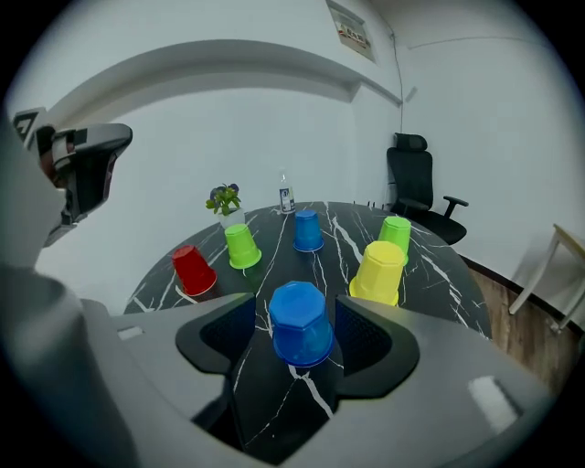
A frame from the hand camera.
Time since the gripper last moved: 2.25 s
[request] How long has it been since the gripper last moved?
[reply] It has been 2.25 s since the gripper last moved.
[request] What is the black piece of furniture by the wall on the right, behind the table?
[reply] An office chair
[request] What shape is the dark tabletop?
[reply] Round
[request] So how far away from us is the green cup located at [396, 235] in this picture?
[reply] 7.9 inches.
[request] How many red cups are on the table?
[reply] There is one red cup on the table.
